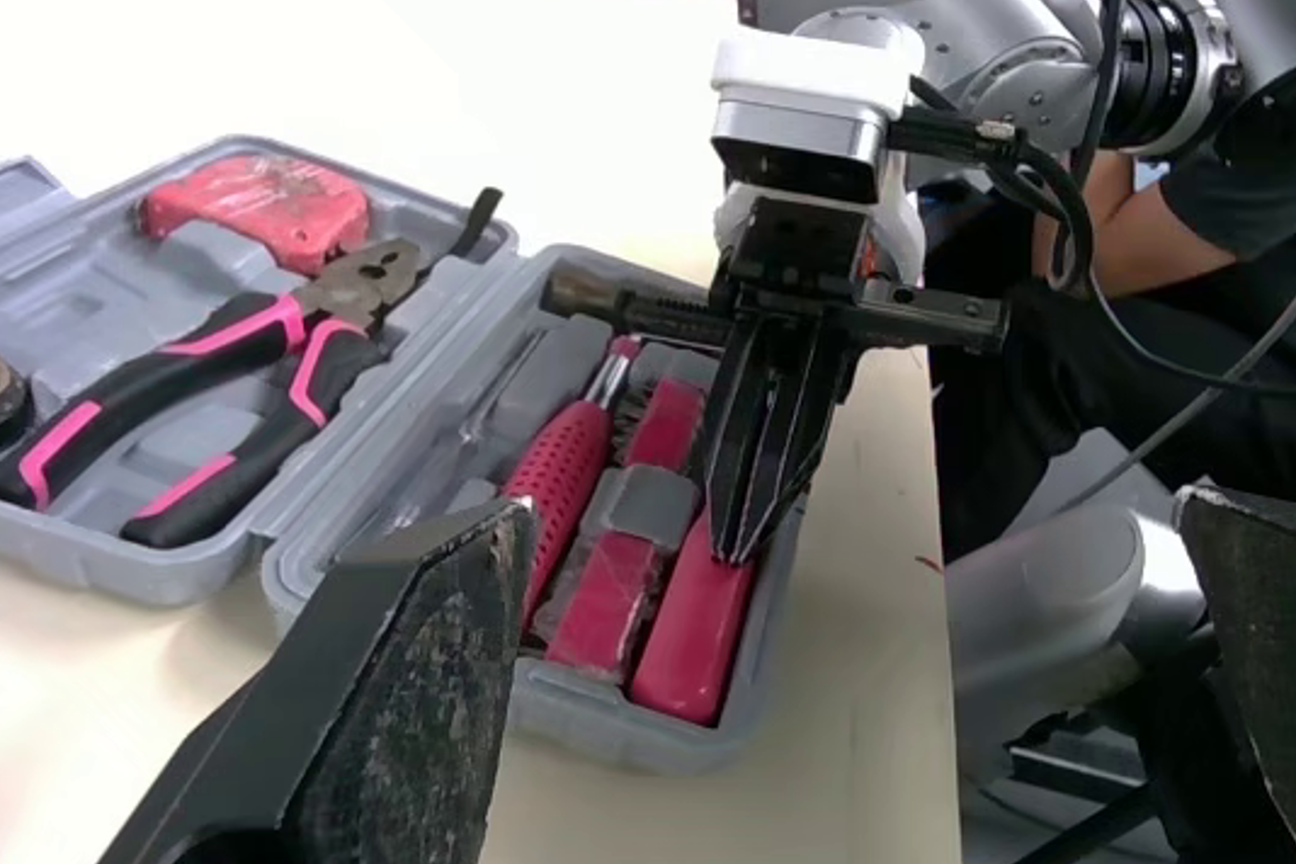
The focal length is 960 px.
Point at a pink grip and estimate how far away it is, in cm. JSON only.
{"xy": [690, 646], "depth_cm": 23.2}
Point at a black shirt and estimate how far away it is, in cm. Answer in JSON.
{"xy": [1285, 214], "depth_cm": 83.8}
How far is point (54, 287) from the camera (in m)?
0.268
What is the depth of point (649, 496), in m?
0.268
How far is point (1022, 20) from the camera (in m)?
0.312
